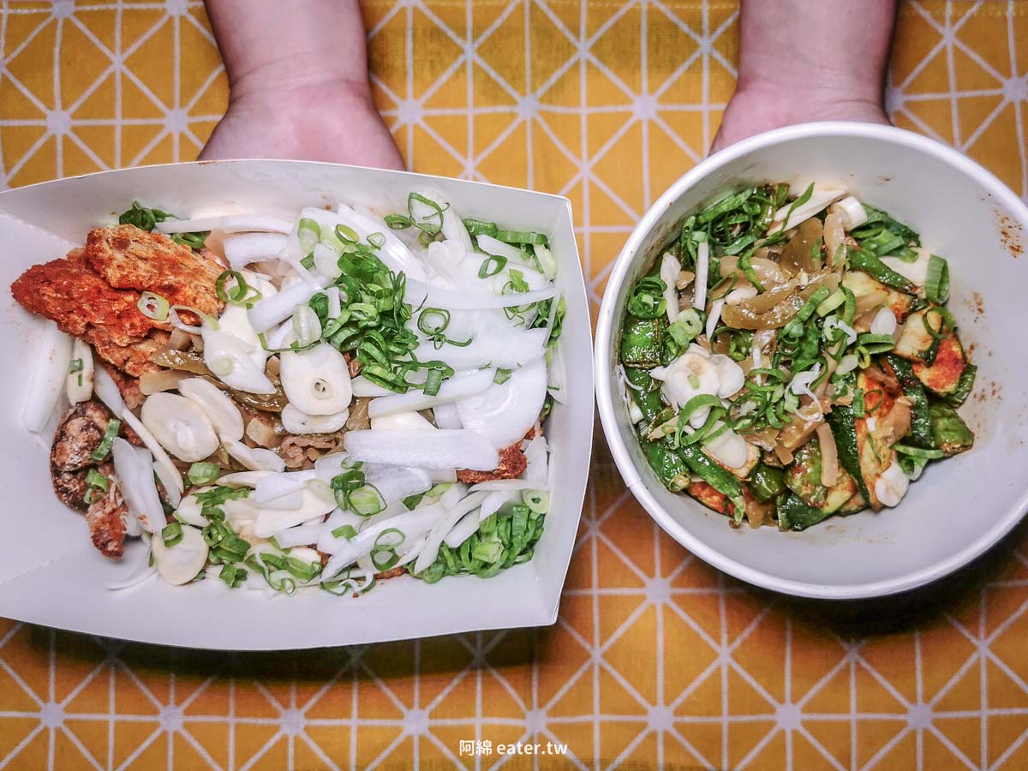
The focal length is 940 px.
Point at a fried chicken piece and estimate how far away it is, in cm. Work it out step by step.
Location: (117, 291)
Edges: (16, 299), (216, 281)
Apparent size = sqrt((216 - 16)^2 + (299 - 281)^2) = 201 px
Real size: about 6.7 cm
Depth = focal length * real size / apparent size = 940 * 6.7 / 201 = 31.3 cm
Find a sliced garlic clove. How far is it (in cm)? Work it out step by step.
Location: (179, 426)
Edges: (146, 399), (211, 452)
Apparent size = sqrt((211 - 146)^2 + (452 - 399)^2) = 84 px
Real size: about 2.9 cm
Depth = focal length * real size / apparent size = 940 * 2.9 / 84 = 32.5 cm
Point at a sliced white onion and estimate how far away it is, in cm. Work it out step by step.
Location: (423, 449)
Edges: (345, 441), (498, 453)
Apparent size = sqrt((498 - 345)^2 + (453 - 441)^2) = 153 px
Real size: about 5.2 cm
Depth = focal length * real size / apparent size = 940 * 5.2 / 153 = 31.9 cm
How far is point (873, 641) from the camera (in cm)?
37.5
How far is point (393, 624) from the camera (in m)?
0.32
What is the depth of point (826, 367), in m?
0.31
